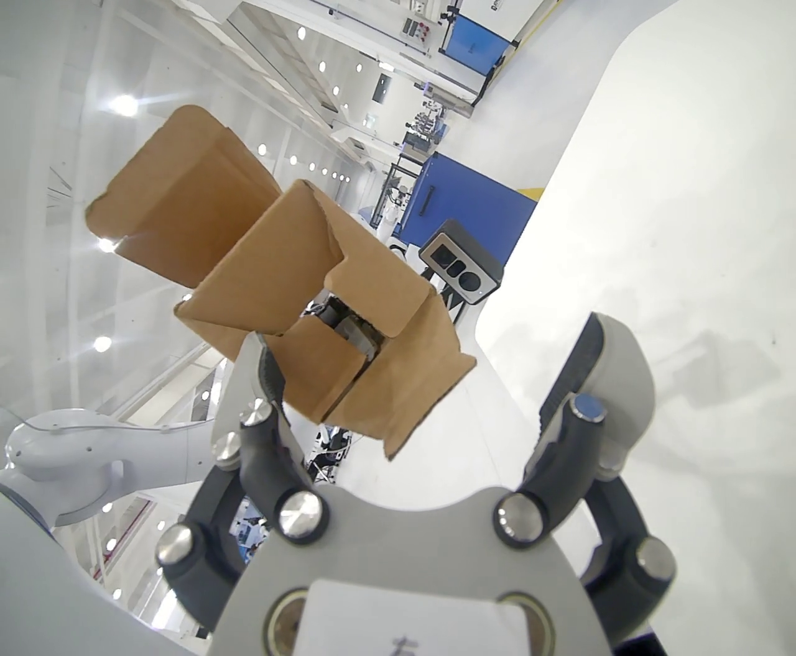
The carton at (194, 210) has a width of 0.084 metres.
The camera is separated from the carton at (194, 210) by 0.141 metres.
